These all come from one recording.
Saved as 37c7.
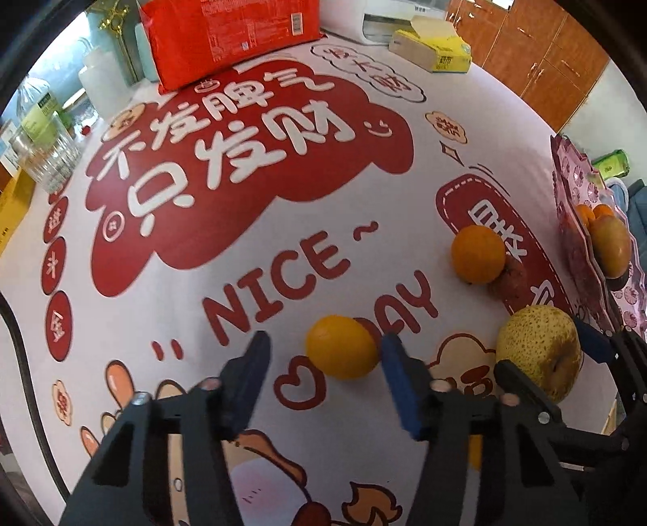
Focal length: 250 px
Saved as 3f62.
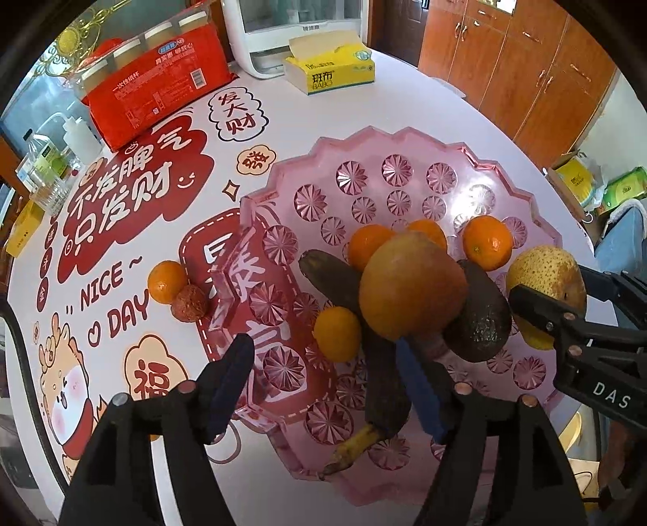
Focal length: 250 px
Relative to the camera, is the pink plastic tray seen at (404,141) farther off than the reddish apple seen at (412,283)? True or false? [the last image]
True.
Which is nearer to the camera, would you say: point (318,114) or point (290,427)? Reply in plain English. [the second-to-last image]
Point (290,427) is the nearer one.
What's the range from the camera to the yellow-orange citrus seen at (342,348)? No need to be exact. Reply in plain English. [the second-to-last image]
11 cm, roughly.
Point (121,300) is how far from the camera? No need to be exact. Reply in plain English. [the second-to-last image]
13 cm, roughly.
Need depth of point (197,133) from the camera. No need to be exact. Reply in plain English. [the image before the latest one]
Close to 19 cm.
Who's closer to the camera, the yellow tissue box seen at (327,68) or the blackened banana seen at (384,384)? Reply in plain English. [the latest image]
The blackened banana, it seems.
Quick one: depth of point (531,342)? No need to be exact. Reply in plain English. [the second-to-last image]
Roughly 10 cm.
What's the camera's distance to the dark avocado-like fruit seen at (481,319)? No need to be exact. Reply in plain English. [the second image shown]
Estimated at 13 cm.
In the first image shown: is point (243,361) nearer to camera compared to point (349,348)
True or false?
True.
